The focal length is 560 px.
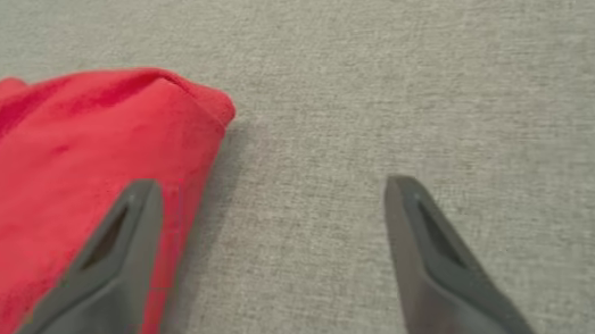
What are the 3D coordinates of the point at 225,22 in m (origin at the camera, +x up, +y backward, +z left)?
(0.070, -0.266, 0.034)

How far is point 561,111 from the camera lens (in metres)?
0.170

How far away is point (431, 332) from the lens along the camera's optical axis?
8.7 centimetres

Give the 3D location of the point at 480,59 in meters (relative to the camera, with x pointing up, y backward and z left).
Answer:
(0.037, -0.195, -0.062)

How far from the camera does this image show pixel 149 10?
30.2 cm

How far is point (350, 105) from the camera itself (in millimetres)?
204

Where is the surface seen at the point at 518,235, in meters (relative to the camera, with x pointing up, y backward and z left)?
(-0.018, -0.150, -0.057)

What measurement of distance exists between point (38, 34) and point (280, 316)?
0.266 m

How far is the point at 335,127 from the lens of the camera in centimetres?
20.0

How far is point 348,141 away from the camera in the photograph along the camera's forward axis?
0.194 meters

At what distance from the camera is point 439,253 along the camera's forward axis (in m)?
0.091

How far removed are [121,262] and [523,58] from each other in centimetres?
15.4

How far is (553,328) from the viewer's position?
0.438ft

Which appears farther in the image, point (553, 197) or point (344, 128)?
point (344, 128)

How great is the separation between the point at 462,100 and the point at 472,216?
4.6 centimetres

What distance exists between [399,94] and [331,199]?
0.047 meters

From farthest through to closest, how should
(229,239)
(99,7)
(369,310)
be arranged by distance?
(99,7), (229,239), (369,310)

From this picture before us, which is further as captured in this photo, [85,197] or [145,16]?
[145,16]

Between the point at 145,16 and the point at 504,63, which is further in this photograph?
the point at 145,16

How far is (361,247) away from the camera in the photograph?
0.165 meters

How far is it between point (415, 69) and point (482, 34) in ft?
0.086

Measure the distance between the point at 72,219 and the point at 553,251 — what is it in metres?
0.134

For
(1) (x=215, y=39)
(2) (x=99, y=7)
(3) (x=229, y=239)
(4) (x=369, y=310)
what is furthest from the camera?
(2) (x=99, y=7)
